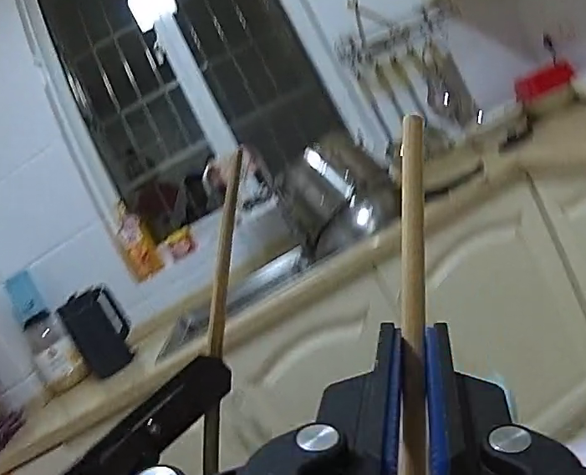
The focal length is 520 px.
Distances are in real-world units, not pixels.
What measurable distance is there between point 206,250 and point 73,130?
0.63 m

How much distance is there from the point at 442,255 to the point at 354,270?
207mm

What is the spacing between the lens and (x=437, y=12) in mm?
1660

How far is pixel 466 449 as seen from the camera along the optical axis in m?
0.08

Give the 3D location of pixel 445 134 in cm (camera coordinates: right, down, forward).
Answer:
(51.3, -35.3, 168.3)

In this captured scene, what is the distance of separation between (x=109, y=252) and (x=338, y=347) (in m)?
0.89

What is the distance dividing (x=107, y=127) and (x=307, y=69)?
28.77 inches

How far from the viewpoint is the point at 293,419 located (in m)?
1.12

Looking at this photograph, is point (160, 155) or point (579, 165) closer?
point (579, 165)

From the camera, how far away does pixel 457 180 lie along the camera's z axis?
1.18 meters

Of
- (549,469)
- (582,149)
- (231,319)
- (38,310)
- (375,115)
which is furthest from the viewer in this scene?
(375,115)

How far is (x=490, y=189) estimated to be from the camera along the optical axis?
1.13m

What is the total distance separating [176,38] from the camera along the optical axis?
169.0cm

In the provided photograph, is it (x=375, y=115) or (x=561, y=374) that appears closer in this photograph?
(x=561, y=374)

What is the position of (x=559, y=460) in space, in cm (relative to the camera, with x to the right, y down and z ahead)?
(4.0, 3.6, 6.8)

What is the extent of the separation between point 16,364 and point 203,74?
1145 millimetres

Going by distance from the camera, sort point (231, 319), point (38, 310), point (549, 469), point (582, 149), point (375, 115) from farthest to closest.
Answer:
point (375, 115) → point (38, 310) → point (231, 319) → point (582, 149) → point (549, 469)

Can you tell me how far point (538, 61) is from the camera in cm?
168.9

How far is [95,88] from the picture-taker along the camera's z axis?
168.1 centimetres

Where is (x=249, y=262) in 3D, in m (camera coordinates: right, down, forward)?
(-0.141, 0.080, 1.665)

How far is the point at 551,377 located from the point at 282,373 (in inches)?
27.34

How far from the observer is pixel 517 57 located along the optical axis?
1692 millimetres
